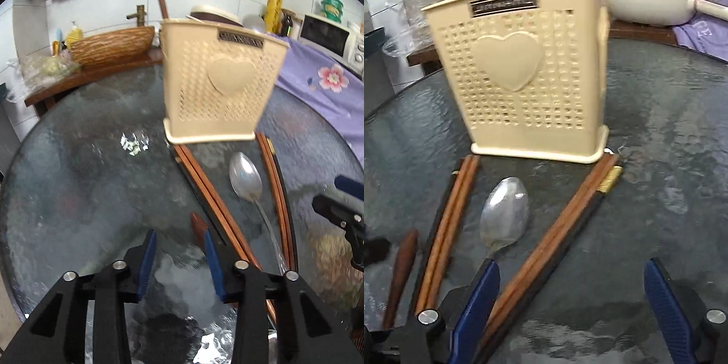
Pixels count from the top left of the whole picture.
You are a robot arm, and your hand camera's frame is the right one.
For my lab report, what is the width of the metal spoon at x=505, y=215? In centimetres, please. approx. 3.5 cm
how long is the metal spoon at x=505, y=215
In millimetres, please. approx. 54 mm
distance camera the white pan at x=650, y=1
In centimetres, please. approx. 53.3 cm
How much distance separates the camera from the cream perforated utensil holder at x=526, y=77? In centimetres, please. approx. 19.3 cm
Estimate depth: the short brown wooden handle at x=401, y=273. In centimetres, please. approx. 16.9 cm
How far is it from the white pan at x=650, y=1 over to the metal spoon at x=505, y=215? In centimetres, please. approx. 63.8 cm
